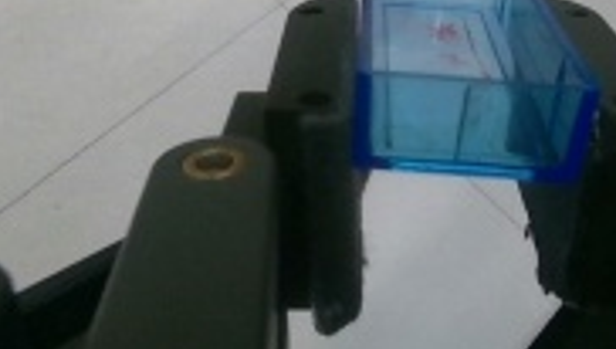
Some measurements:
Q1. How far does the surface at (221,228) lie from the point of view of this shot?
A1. 2.8in from the camera.

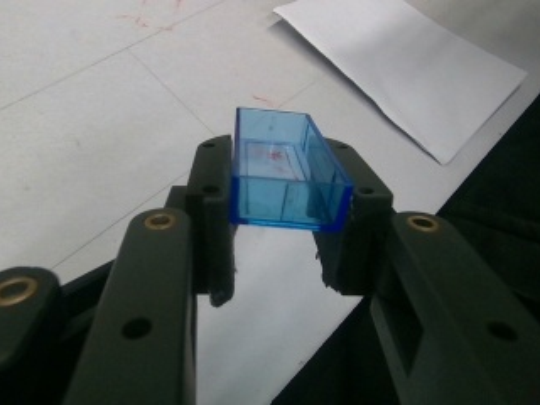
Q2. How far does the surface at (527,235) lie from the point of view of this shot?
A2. 9.0in from the camera.

